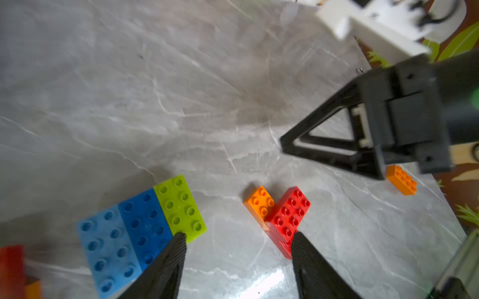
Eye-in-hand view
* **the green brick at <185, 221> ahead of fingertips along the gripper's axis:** 60 mm
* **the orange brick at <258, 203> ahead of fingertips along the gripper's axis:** 107 mm
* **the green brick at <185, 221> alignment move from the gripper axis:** left: 55 mm, down: 54 mm
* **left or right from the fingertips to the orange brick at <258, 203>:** right
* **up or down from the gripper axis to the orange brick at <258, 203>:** down
